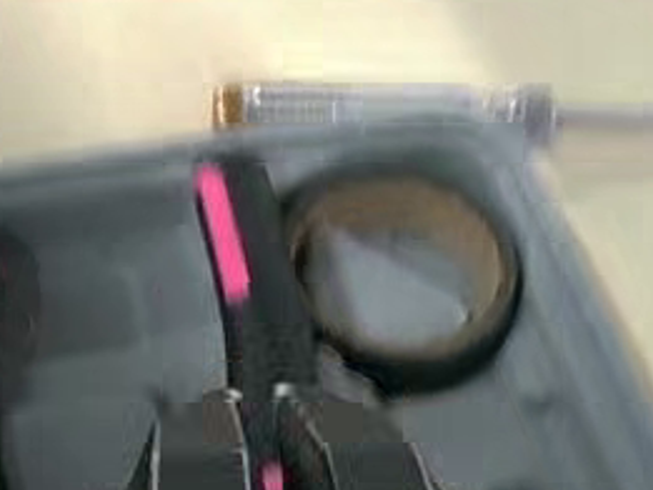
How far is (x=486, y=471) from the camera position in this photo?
0.16 metres

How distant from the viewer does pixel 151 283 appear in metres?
0.17

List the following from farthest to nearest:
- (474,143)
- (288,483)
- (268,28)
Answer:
(268,28) > (474,143) > (288,483)

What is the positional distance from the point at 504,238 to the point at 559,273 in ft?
0.04

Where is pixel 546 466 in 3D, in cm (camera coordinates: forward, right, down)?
(16.1, 3.4, 3.5)

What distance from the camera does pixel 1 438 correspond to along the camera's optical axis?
0.15 m

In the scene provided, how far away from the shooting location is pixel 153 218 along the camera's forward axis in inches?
7.00

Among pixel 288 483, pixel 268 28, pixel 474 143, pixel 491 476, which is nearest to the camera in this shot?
pixel 288 483

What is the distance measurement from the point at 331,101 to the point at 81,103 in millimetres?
54

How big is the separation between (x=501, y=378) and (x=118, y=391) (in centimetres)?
6.4

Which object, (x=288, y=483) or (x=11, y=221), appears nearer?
(x=288, y=483)

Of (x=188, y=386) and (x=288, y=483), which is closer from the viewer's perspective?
(x=288, y=483)

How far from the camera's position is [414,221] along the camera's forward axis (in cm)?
18.7

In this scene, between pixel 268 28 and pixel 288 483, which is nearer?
pixel 288 483

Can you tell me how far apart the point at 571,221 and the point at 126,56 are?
0.10m

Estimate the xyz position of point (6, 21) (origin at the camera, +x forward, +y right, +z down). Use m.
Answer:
(0.227, -0.074, -0.052)

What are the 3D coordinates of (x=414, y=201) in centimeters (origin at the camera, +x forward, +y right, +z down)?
(18.7, 1.5, -0.7)

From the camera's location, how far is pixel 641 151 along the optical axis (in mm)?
227

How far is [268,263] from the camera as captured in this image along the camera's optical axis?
0.16 meters

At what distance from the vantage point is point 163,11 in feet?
0.77

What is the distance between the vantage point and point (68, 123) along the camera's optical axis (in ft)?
0.68
